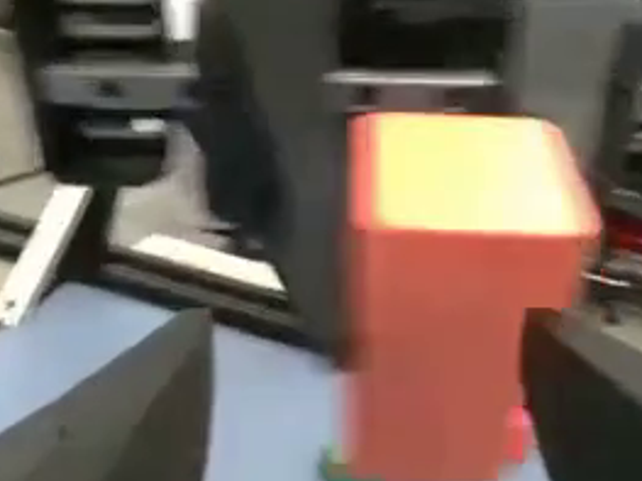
depth at pixel (176, 394): 8.2cm.
pixel (555, 477)-to-pixel (152, 262) depth gap: 61.4cm.
distance pixel (152, 262) to pixel (555, 477): 64.0cm.
farther target (pixel (457, 98), pixel (440, 343)): Pixel (457, 98).
lens-to-pixel (289, 159) distance: 16.4cm.
pixel (191, 52) distance from lens: 18.7cm.
pixel (457, 98) → pixel (176, 394) length: 12.5cm.
